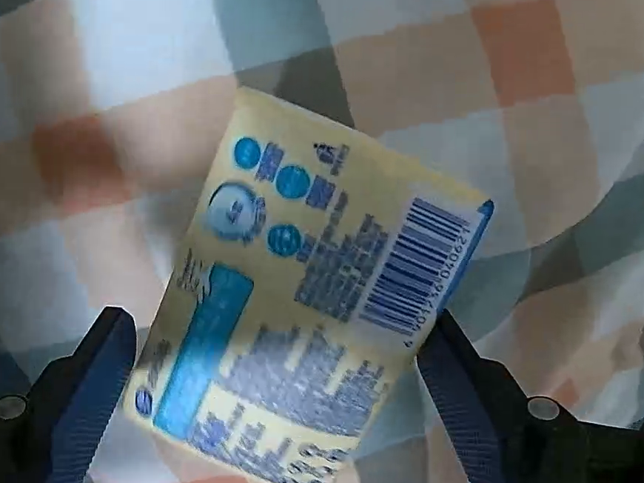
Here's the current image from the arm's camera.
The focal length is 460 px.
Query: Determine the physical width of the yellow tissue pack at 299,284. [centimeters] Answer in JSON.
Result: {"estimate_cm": 5.9}
